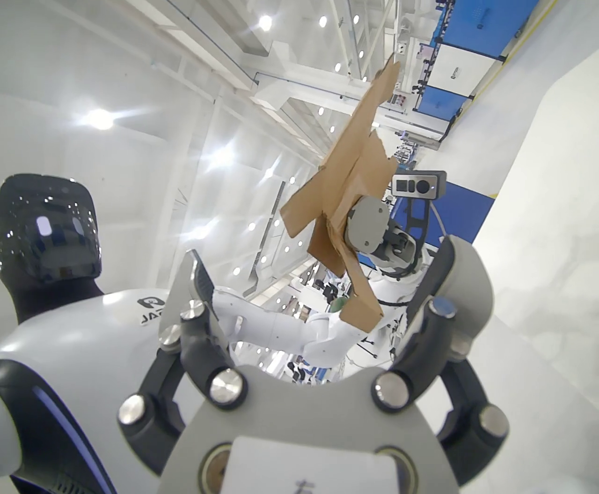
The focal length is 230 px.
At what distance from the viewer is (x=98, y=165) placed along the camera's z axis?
11.101ft

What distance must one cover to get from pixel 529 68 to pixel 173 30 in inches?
196.64

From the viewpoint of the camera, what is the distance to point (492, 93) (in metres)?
3.683

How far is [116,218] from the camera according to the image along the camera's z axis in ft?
12.856

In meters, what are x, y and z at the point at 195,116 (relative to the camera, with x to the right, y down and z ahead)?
(-2.170, -2.371, 4.344)

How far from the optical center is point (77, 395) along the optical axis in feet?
0.662

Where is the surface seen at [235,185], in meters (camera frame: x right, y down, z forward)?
(-1.776, -1.307, 5.766)

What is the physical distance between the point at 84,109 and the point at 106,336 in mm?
4429

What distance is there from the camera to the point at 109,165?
351.1 centimetres

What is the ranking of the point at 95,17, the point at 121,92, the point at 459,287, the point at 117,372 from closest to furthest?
1. the point at 459,287
2. the point at 117,372
3. the point at 95,17
4. the point at 121,92

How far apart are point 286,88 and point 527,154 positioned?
552.8 cm

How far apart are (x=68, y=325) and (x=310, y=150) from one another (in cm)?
826.4

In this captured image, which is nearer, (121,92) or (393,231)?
(393,231)

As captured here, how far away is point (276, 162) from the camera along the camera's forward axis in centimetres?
680.5

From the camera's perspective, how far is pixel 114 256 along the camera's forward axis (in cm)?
409.1

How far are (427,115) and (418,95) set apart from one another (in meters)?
0.564

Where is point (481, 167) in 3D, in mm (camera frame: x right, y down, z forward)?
(2271, -880, 2851)

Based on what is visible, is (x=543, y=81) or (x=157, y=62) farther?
(x=157, y=62)

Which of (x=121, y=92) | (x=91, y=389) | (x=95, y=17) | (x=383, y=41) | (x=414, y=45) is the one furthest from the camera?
(x=383, y=41)

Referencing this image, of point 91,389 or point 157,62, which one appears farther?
point 157,62

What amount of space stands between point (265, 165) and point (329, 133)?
2916 mm

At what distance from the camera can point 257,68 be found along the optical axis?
4804mm

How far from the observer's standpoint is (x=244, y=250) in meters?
6.911
